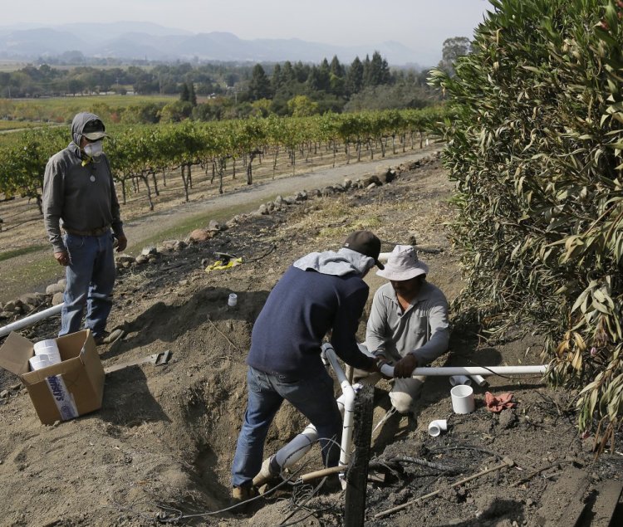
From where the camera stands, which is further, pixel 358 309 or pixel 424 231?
pixel 424 231

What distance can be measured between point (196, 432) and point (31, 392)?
1386 millimetres

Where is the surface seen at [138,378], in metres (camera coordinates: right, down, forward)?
(-1.62, 1.07, 5.60)

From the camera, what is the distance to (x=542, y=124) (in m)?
4.01

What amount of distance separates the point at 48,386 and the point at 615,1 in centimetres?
470

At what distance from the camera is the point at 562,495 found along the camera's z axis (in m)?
3.23

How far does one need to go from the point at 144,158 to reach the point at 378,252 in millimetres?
23138

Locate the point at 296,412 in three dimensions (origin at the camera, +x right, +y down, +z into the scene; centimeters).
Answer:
(-14, 136, 546)

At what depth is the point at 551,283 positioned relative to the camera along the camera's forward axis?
420cm

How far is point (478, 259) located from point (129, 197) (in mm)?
28055

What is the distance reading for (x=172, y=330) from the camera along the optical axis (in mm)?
6262

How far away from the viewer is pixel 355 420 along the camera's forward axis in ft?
9.27

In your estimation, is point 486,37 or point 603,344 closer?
point 603,344

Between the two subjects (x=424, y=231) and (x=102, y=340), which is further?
(x=424, y=231)

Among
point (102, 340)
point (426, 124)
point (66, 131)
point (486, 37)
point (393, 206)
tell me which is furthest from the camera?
point (66, 131)

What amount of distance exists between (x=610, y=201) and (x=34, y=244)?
19443mm

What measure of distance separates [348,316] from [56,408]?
8.98 feet

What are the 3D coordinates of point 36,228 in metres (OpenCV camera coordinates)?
(-10.53, -1.34, 22.98)

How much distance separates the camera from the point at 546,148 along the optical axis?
390 cm

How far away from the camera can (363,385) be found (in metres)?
2.90

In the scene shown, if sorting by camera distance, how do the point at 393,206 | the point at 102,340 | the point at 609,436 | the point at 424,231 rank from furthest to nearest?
the point at 393,206 > the point at 424,231 > the point at 102,340 > the point at 609,436

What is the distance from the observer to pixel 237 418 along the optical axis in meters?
5.47

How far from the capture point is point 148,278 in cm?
829
